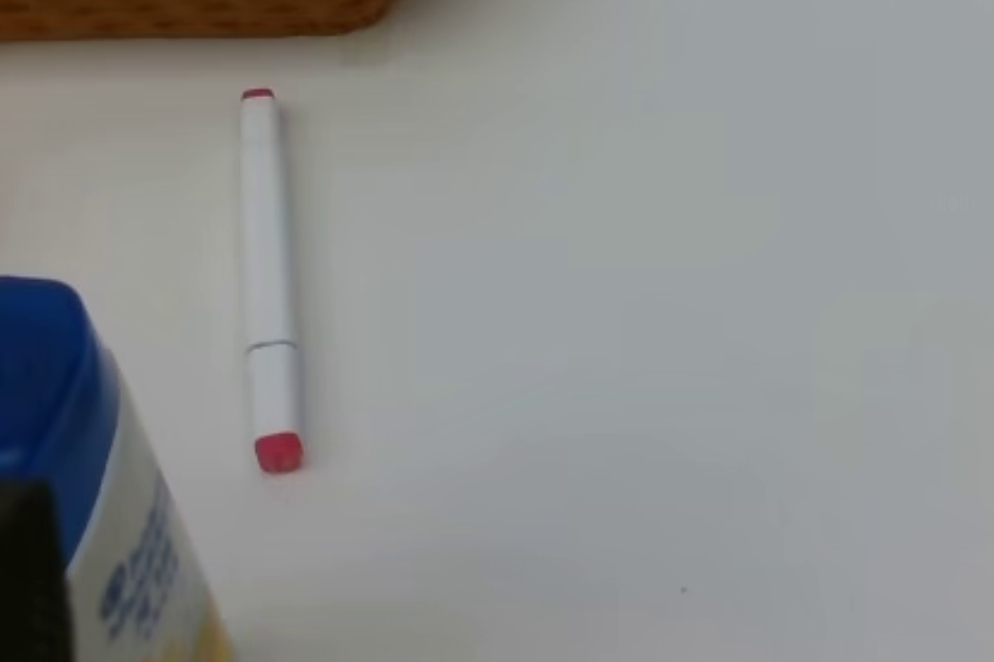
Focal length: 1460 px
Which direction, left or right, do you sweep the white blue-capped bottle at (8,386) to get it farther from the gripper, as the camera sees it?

left

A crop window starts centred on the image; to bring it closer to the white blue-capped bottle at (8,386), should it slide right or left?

left

